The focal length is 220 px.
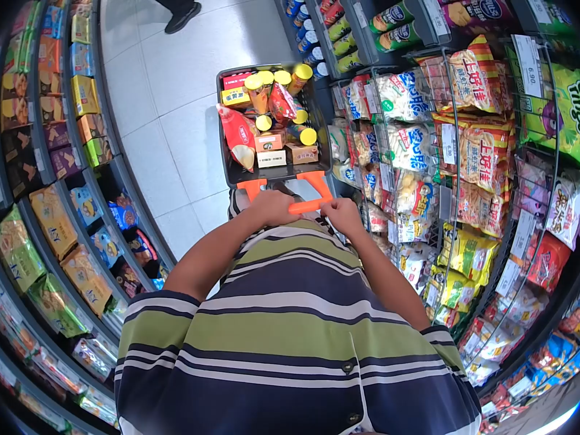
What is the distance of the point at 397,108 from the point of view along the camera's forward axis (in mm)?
593

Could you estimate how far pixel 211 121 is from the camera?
120.7cm

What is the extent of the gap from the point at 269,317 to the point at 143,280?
1.191m

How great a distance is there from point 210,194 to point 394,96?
1.224 metres

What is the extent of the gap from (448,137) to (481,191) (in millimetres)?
194

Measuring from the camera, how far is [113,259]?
85.3 cm

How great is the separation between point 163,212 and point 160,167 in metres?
0.306

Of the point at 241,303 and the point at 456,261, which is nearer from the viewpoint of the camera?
the point at 241,303

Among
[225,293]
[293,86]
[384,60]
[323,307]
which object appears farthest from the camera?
[293,86]

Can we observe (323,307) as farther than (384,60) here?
No

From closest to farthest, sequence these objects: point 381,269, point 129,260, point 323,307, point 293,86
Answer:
1. point 323,307
2. point 381,269
3. point 293,86
4. point 129,260

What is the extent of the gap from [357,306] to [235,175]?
2.131 ft

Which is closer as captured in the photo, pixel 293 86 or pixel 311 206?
pixel 311 206

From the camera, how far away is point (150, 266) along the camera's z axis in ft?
4.252

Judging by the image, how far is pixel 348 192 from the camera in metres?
1.419

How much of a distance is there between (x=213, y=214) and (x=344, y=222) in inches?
45.17

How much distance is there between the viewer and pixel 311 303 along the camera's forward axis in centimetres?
26.7

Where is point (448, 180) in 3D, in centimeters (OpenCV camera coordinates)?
(48.5, -11.3, 55.2)

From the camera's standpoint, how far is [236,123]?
2.484 feet

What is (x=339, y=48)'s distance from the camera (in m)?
0.730

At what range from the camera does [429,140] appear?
0.604m

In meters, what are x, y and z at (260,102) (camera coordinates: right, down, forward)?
(-0.121, -0.468, 0.814)

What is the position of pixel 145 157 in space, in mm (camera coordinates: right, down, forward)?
(-930, -391, 1184)
